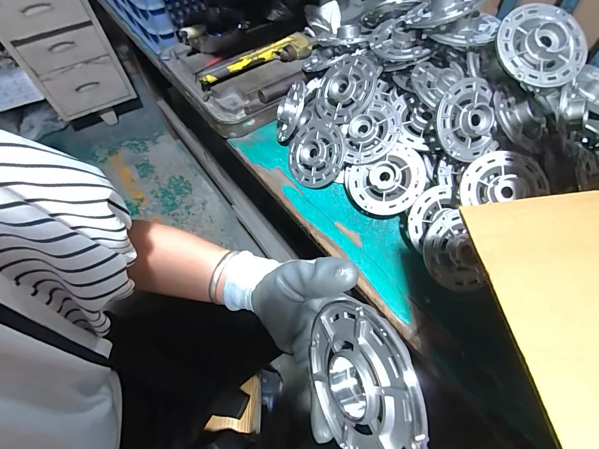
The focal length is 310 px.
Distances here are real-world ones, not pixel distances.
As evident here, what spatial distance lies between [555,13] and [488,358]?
43.7 centimetres

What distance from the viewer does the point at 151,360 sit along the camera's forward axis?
0.40 metres

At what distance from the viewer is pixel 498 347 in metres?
0.37

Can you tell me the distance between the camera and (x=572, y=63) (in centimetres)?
38.2

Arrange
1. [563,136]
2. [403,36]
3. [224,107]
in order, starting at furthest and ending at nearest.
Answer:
[224,107] → [403,36] → [563,136]

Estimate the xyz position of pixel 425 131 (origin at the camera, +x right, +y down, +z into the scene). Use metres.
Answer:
(0.192, -0.143, 0.473)

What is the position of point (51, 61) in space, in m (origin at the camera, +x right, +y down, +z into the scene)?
(-1.051, -0.692, 1.298)

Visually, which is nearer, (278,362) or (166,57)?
(166,57)

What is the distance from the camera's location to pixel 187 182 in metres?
1.47

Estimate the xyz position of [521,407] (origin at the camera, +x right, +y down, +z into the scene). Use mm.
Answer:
(239, 197, 341)

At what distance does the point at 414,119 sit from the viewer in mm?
467

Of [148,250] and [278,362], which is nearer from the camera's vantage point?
[148,250]

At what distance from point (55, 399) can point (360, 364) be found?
22.4 centimetres

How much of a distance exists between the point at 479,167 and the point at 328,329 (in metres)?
0.32

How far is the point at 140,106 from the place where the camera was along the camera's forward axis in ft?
5.71

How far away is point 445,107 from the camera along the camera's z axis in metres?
0.41

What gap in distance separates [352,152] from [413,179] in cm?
10.3

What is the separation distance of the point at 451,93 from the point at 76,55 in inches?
62.07

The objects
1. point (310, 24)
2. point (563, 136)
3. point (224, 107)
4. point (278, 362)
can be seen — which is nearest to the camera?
point (563, 136)

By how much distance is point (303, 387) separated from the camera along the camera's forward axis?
0.99 m

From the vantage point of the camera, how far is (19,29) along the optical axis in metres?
1.17

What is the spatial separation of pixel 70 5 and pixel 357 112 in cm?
138.1

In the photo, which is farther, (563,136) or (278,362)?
(278,362)
